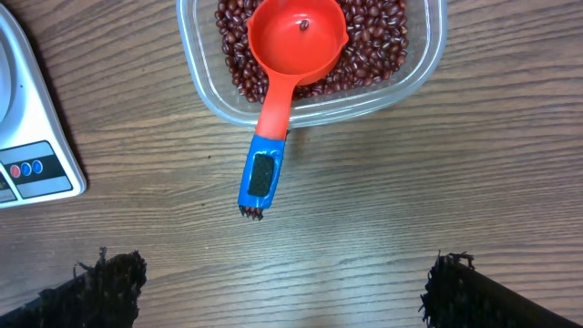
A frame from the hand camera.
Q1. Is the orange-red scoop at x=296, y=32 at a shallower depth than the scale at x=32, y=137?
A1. Yes.

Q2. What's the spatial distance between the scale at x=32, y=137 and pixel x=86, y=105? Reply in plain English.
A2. The 3D distance between the scale at x=32, y=137 and pixel x=86, y=105 comes to 5.8 centimeters.

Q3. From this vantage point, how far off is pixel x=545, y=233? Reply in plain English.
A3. Seen from the camera, pixel x=545, y=233 lies at a depth of 25.8 centimeters.

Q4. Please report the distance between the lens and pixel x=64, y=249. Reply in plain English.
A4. In this image, the depth of pixel x=64, y=249 is roughly 34.5 centimeters.

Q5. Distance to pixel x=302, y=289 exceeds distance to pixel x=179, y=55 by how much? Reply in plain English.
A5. Along the optical axis, pixel x=302, y=289 is offset behind pixel x=179, y=55 by 4.1 centimeters.

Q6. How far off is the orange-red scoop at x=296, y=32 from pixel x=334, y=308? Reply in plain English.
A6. The segment joining pixel x=334, y=308 and the orange-red scoop at x=296, y=32 has a length of 26.9 centimeters.

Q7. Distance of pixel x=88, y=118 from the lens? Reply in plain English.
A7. Looking through the camera, pixel x=88, y=118 is about 29.8 centimeters away.

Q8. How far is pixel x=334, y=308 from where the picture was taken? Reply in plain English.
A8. The camera's distance to pixel x=334, y=308 comes out to 31.0 centimeters.

